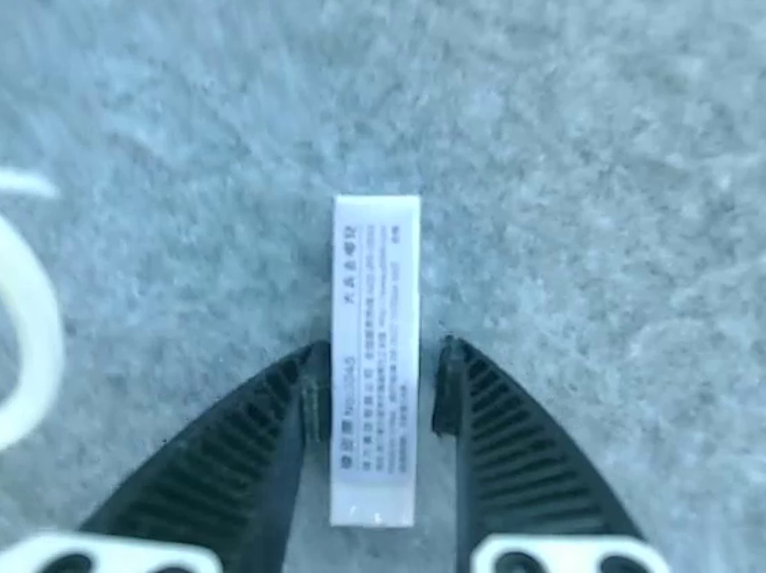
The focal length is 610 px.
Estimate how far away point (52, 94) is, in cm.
13.4
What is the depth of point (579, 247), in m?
0.121
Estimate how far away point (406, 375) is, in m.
0.112
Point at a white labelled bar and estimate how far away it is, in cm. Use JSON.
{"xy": [377, 302], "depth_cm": 11.2}
